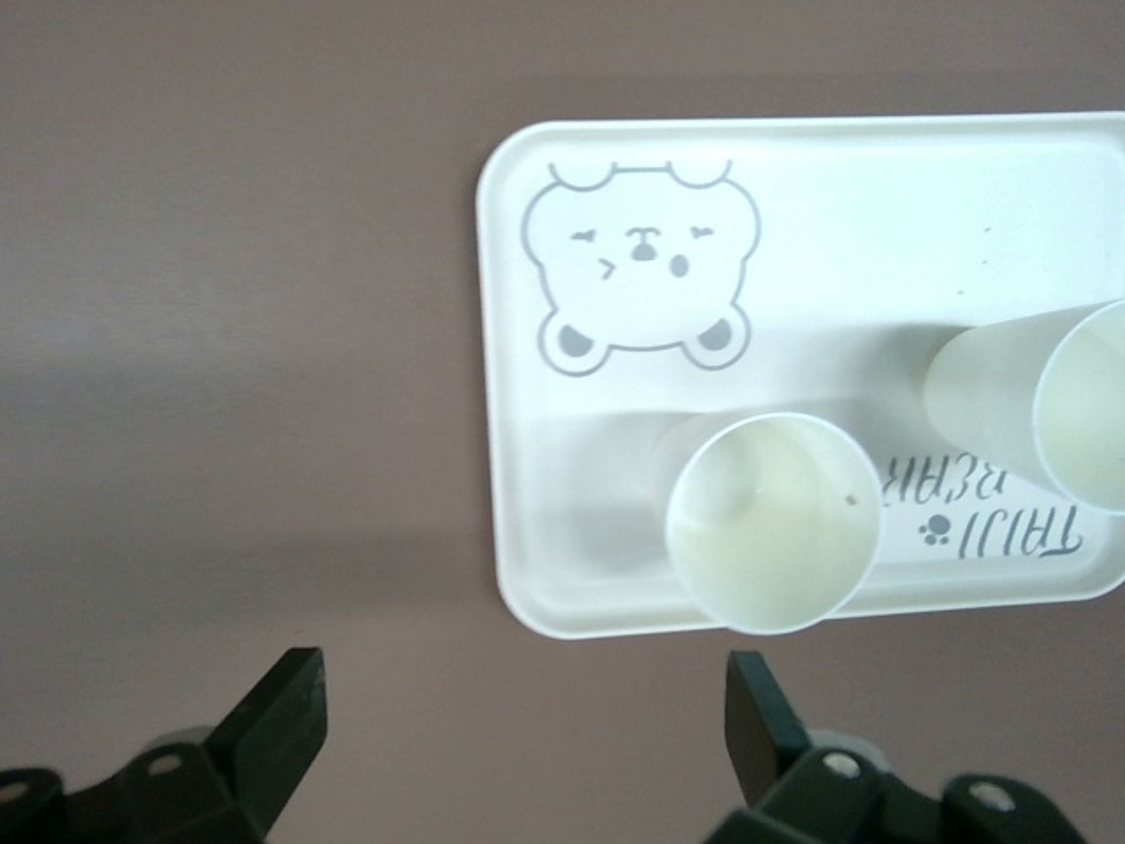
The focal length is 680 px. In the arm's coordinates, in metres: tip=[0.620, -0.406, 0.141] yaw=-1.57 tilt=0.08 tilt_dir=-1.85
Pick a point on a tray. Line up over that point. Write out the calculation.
Tray: pixel (677, 268)
Spot straight below the gripper: (520, 534)
Error right in the picture ≈ 0.072 m
Error up in the picture ≈ 0.116 m
Picture right, in the arm's axes = (cos(yaw), sin(yaw)) = (cos(-1.57), sin(-1.57)) = (0.001, -1.000)
Picture up, in the arm's axes = (-sin(yaw), cos(yaw)) = (1.000, 0.001)
Move = error right · picture right + error up · picture up = 0.072 · (0.001, -1.000) + 0.116 · (1.000, 0.001) = (0.116, -0.072) m
Goal = tip + move = (0.620, -0.406) + (0.116, -0.072) = (0.736, -0.478) m
Length of the move = √(0.116² + (-0.072)²) = 0.137 m
Already lined up (within 0.02 m)? 0.137 ≥ 0.02, so no
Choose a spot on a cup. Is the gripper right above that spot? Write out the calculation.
Cup: pixel (1025, 394)
Spot straight below the gripper: (520, 534)
Error right in the picture ≈ 0.180 m
Error up in the picture ≈ 0.062 m
Picture right, in the arm's axes = (cos(yaw), sin(yaw)) = (cos(-1.57), sin(-1.57)) = (0.001, -1.000)
Picture up, in the arm's axes = (-sin(yaw), cos(yaw)) = (1.000, 0.001)
Move = error right · picture right + error up · picture up = 0.180 · (0.001, -1.000) + 0.062 · (1.000, 0.001) = (0.062, -0.180) m
Goal = tip + move = (0.620, -0.406) + (0.062, -0.180) = (0.682, -0.586) m
Length of the move = √(0.062² + (-0.180)²) = 0.190 m
Lined up (within 0.02 m)? 0.190 ≥ 0.02, so no
